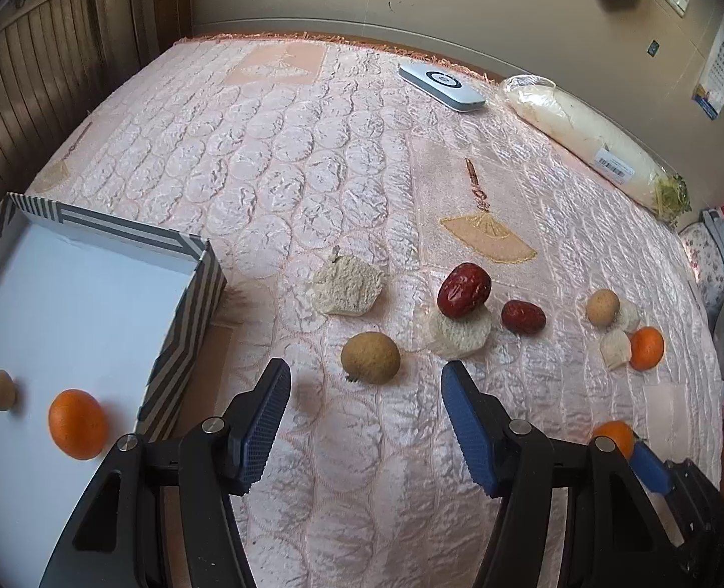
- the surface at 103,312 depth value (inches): 4.9
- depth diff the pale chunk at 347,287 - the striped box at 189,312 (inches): 1.3
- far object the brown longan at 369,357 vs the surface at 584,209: surface at 584,209
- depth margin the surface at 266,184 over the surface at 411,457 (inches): 2.2
